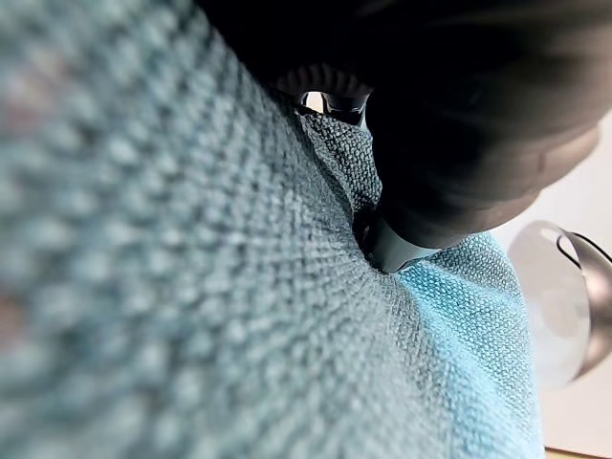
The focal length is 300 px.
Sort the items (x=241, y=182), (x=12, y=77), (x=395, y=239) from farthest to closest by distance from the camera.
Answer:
(x=395, y=239) > (x=241, y=182) > (x=12, y=77)

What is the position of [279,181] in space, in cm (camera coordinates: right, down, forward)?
(-0.7, -1.3, 6.2)

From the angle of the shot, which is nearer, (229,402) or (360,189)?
(229,402)

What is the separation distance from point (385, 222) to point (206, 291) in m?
0.051

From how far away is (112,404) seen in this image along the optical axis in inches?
1.40

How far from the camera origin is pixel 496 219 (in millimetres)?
69

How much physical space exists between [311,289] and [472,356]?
0.072 metres

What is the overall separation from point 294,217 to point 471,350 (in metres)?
0.081

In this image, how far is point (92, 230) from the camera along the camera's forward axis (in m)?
0.037

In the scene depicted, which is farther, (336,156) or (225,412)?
(336,156)

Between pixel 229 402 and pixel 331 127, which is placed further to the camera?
pixel 331 127

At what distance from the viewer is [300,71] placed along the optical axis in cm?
6.8

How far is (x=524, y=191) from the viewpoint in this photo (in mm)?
60

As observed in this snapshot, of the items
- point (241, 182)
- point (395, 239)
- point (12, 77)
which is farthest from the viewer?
point (395, 239)

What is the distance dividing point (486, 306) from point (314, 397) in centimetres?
8.7

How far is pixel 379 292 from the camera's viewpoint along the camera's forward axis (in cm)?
8.3

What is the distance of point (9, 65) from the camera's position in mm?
33

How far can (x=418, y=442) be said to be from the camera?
0.228 ft

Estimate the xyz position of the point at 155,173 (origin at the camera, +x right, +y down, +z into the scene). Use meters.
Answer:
(-0.023, -0.011, 0.044)

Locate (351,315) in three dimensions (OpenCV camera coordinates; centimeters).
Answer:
(0.9, 1.6, 6.8)

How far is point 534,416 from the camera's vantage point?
0.104m

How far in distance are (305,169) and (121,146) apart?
0.136 ft

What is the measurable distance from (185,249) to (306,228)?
0.027 m
